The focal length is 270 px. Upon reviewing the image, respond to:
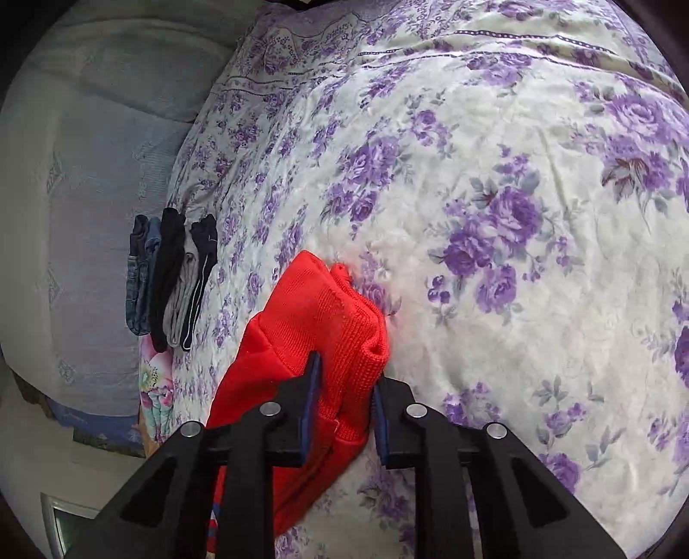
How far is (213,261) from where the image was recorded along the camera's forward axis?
44.6 cm

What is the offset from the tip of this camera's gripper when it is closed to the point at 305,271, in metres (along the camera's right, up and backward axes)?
(-0.022, 0.048, -0.008)

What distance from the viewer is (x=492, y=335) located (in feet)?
0.248

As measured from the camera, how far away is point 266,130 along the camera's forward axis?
43.5 centimetres

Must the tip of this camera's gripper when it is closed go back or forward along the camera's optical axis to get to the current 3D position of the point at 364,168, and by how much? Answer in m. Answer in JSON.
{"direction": "forward", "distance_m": 0.022}

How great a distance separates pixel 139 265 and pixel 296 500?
0.499m

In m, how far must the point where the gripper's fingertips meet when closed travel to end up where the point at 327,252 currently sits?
0.071

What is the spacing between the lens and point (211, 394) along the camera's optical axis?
31.2 cm

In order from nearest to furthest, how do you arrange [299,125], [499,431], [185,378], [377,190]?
1. [499,431]
2. [377,190]
3. [299,125]
4. [185,378]

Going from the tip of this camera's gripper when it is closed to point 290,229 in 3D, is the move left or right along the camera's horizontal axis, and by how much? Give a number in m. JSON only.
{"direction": "left", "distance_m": 0.047}

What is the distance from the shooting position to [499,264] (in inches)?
3.08

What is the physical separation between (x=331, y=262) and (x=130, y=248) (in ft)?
1.562

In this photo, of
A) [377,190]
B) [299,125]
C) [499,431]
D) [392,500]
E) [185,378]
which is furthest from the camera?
[185,378]

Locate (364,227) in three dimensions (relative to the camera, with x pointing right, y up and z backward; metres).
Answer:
(0.010, 0.035, -0.140)

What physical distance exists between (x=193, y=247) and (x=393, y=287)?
18.07 inches

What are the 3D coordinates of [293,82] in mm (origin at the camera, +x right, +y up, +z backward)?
(-100, 399, -376)

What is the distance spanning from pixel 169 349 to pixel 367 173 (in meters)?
0.792

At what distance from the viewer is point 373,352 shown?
10.0 cm

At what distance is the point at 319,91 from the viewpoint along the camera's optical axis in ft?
0.835

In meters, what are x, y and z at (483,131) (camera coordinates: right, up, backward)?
(0.060, 0.070, -0.088)

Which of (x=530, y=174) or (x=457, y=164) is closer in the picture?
(x=530, y=174)

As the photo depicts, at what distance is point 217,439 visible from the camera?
0.211 ft

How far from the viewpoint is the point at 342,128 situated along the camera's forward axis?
185mm

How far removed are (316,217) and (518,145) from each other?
0.457 feet

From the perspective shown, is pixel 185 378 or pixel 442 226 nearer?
pixel 442 226

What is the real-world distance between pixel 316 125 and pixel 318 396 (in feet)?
0.814

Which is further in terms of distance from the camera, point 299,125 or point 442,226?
point 299,125
